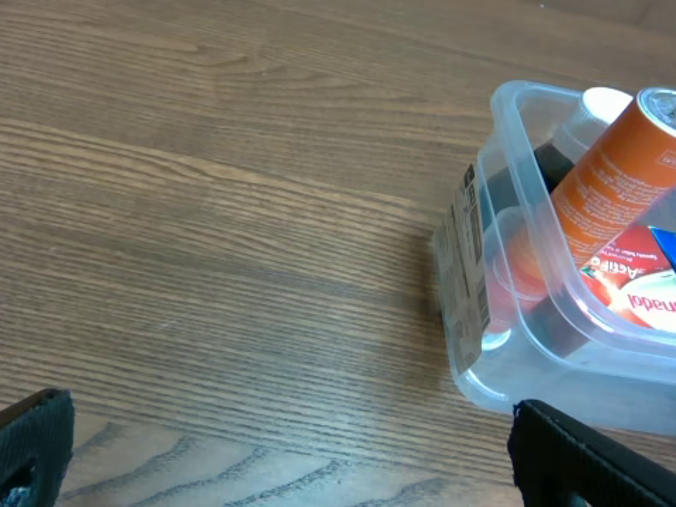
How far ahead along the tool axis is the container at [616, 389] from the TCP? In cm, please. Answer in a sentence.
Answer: Only counting the approach direction, the container at [616, 389] is forward of the fingertip plane by 7.6 cm.
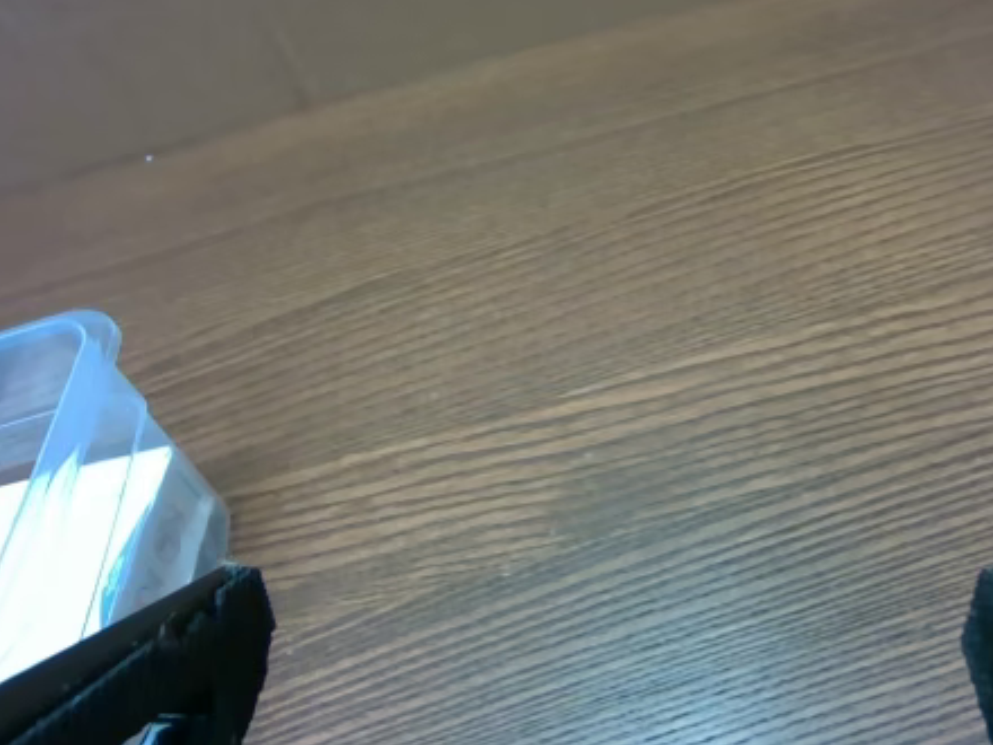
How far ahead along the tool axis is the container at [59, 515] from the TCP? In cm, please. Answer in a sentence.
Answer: Only counting the approach direction, the container at [59, 515] is forward of the fingertip plane by 12.5 cm.
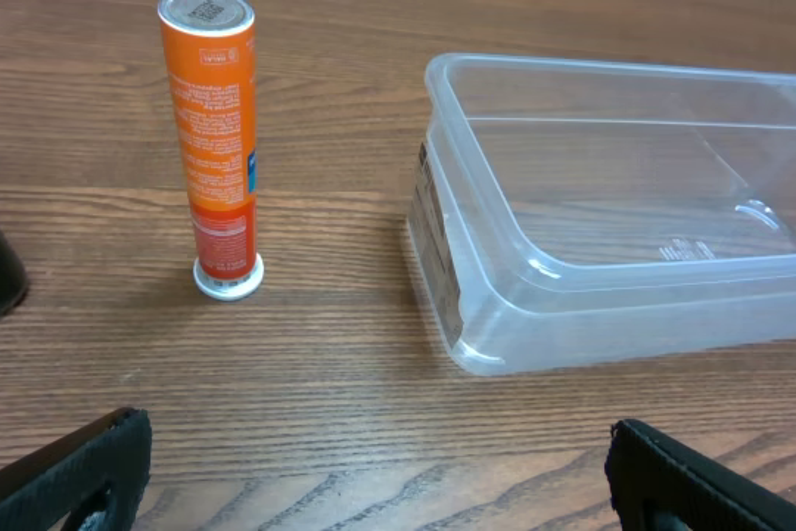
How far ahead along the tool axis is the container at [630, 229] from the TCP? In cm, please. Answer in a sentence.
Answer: Only counting the approach direction, the container at [630, 229] is forward of the fingertip plane by 23.1 cm.
